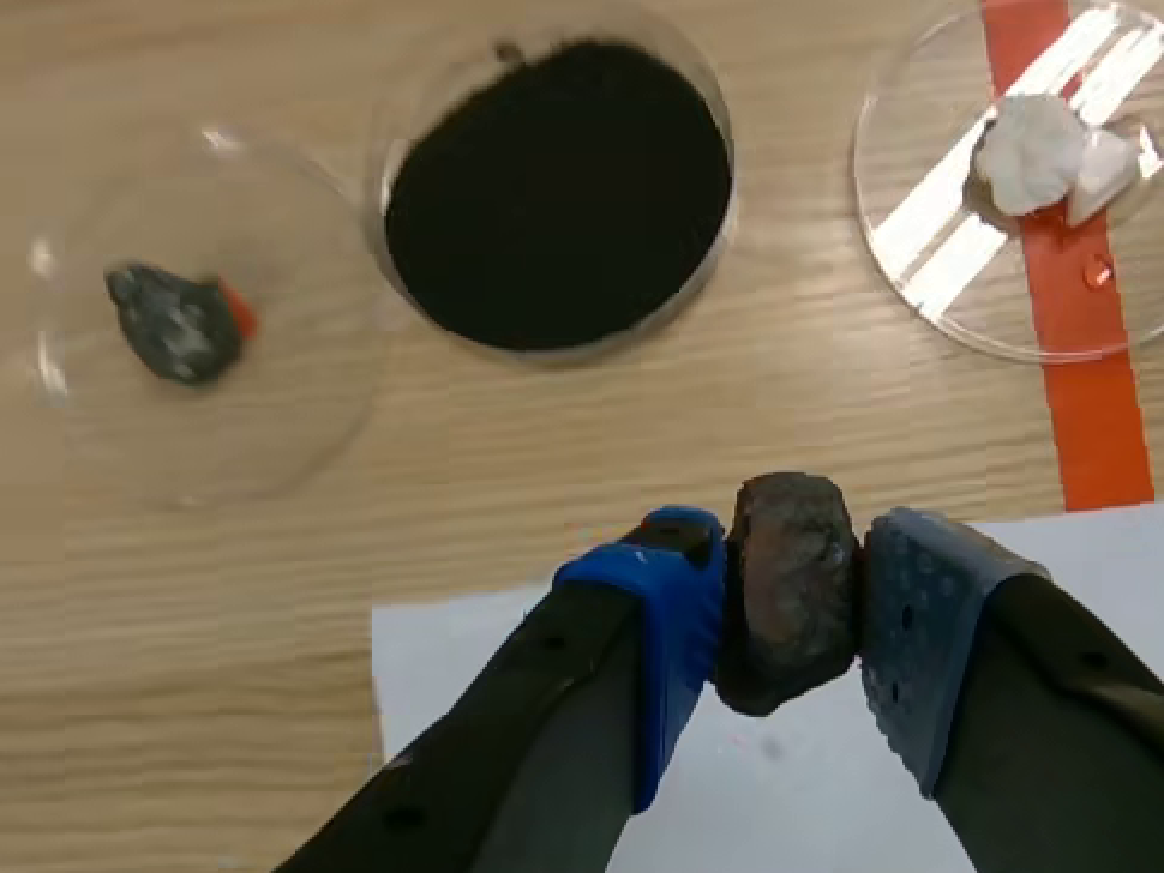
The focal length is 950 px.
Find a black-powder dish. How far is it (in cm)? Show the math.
Position in the image: (560, 205)
Edges: (445, 328), (677, 75)
Span in the image = √((677 − 445)² + (328 − 75)²) = 343 px
Real span ≈ 8.2 cm
Depth = focal length × real span ÷ span in the image = 950 × 8.2 ÷ 343 = 22.7 cm
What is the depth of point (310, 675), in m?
0.222
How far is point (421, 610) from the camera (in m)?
0.221
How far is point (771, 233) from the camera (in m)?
0.225
